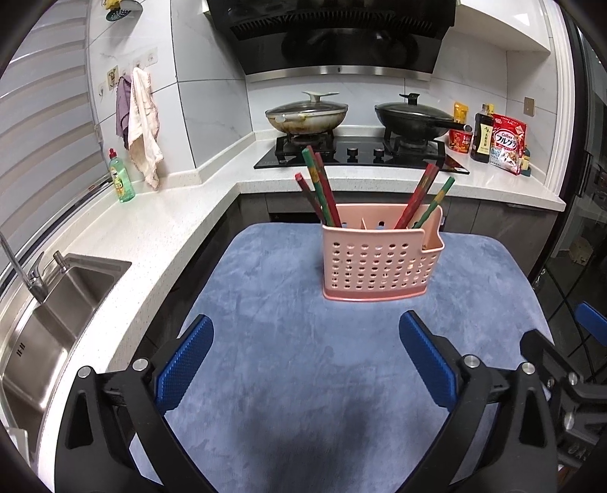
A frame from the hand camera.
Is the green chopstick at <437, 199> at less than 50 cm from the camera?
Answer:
yes
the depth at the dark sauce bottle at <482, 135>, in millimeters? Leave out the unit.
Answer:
690
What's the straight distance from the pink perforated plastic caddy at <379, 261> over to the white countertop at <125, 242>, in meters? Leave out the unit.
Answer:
0.585
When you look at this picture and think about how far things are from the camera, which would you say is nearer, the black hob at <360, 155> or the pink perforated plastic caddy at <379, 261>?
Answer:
pink perforated plastic caddy
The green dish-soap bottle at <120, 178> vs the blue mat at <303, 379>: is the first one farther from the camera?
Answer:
yes
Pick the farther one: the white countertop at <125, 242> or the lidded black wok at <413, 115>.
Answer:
lidded black wok
